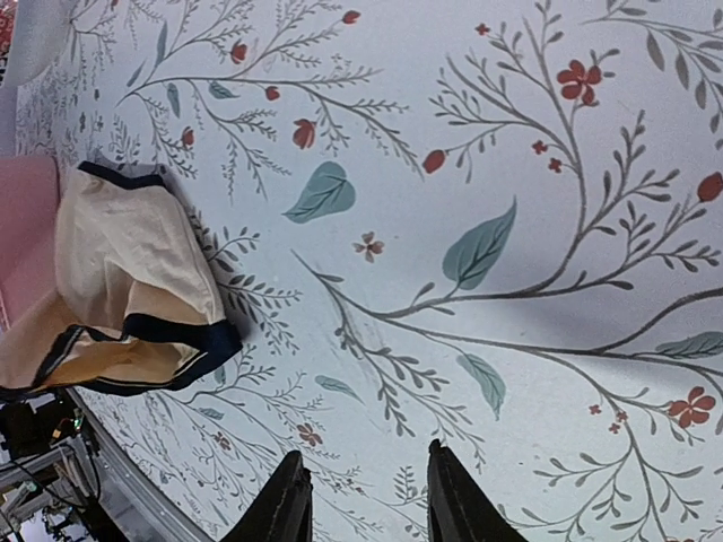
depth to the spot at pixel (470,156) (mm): 109
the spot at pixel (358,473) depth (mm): 166
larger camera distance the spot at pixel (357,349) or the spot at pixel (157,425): spot at pixel (157,425)
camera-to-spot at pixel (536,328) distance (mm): 111
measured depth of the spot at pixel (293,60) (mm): 133
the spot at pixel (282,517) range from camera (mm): 66
